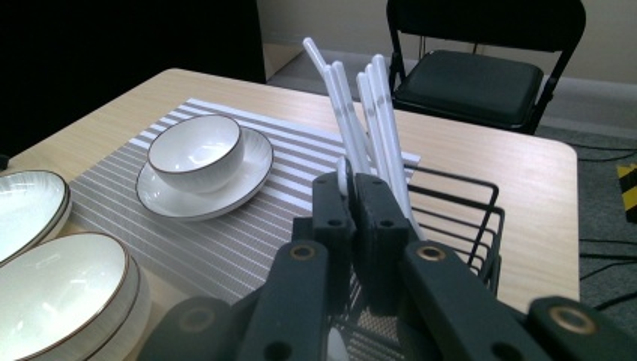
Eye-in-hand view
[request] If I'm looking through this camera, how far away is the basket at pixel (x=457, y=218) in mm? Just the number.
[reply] 368
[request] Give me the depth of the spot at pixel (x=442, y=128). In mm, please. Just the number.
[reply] 492
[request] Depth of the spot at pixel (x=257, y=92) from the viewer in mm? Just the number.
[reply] 632
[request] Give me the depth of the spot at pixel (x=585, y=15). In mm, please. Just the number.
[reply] 669
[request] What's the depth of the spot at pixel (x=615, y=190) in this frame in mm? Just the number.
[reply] 1228
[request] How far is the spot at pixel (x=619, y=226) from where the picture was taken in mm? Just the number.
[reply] 1115
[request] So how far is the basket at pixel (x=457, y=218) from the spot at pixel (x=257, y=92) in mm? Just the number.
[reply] 436
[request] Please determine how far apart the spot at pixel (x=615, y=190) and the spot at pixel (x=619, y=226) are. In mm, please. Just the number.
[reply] 188
